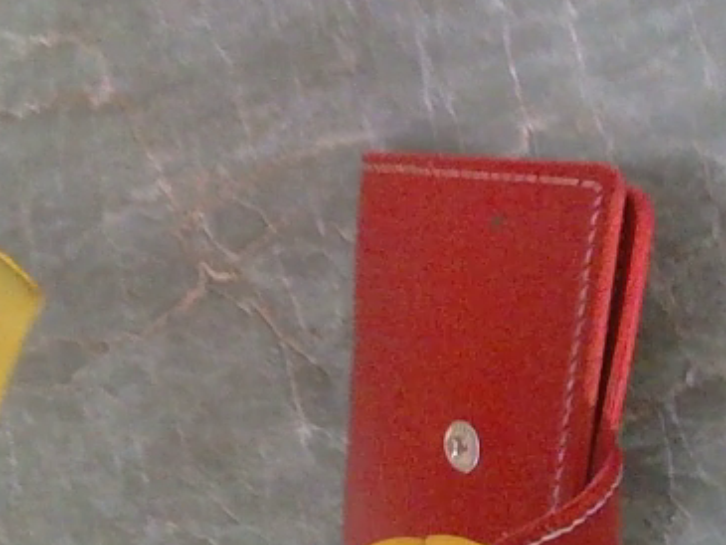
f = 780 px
Input: distance from camera to pixel column 617, row 160?
Output: I'd say 14.9cm.
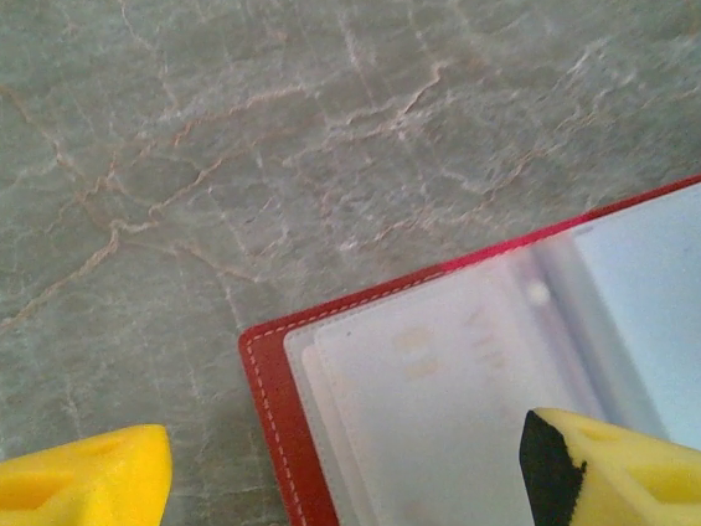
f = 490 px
Input: distance from camera to pixel column 9, row 93?
Output: I'd say 14.8cm.
